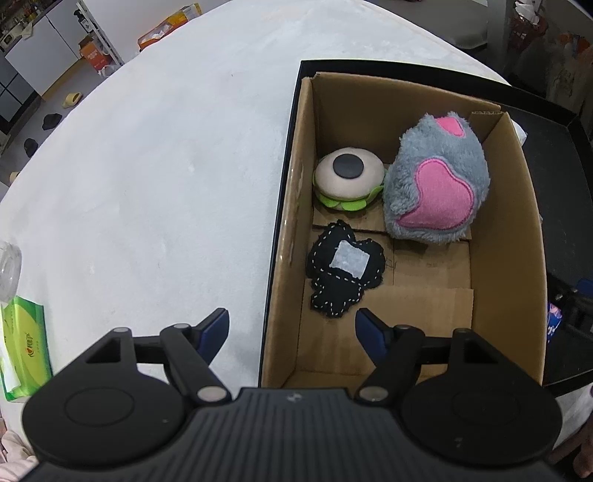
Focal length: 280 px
**i need the depth for the burger-shaped soft toy
(in mm)**
202 millimetres.

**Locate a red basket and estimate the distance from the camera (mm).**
Not in this picture.

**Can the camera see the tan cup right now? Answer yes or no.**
No.

**What's the depth of point (100, 125) in this frame, in mm?**
356 millimetres.

**Tell me how far into the scene the black stitched fabric toy sits, measured from the camera. (in mm)**
194 millimetres.

**how far away is the white cloth-covered table @ (148, 167) from the camera in this shot
(in mm)**
297 millimetres.

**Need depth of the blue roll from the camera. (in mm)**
Not found.

**distance camera point (106, 301)
(in mm)**
247 millimetres.

